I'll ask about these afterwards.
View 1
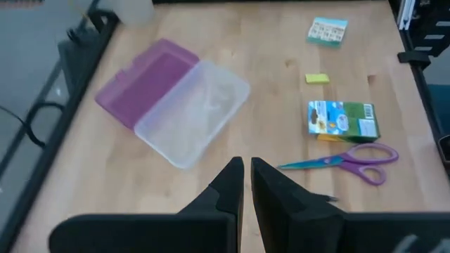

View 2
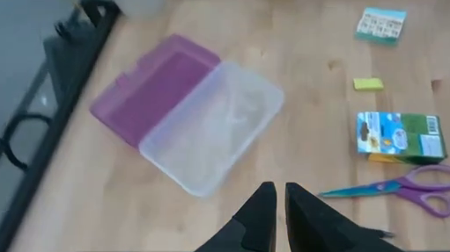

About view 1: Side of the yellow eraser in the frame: right.
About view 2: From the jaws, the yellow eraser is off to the right as seen in the photo.
